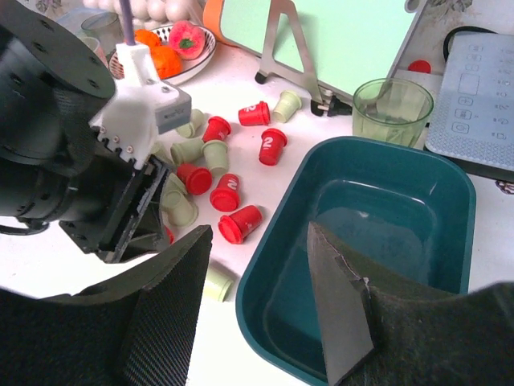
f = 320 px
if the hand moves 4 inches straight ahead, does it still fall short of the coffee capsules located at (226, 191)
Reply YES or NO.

YES

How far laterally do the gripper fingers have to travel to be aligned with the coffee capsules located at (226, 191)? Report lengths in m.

left 0.032

